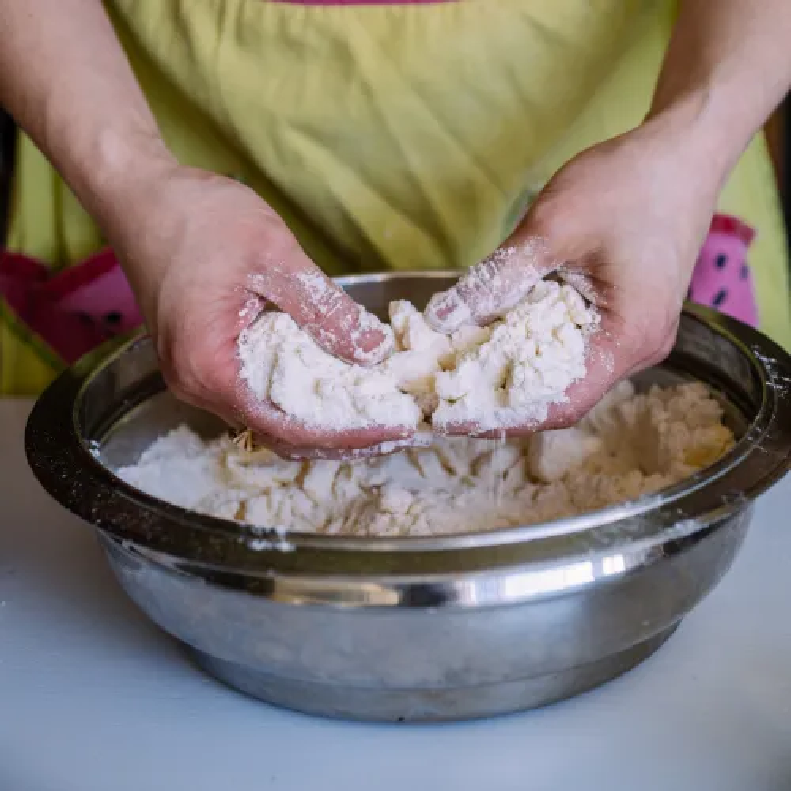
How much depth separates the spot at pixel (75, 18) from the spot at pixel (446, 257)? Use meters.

Roughly 0.109 meters.

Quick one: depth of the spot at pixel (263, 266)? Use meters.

Roughly 0.593 meters.

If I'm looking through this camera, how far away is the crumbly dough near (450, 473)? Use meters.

Roughly 0.674 meters.

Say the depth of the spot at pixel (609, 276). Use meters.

Roughly 0.591 meters.

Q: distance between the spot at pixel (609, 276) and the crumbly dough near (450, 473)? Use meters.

Roughly 0.123 meters.

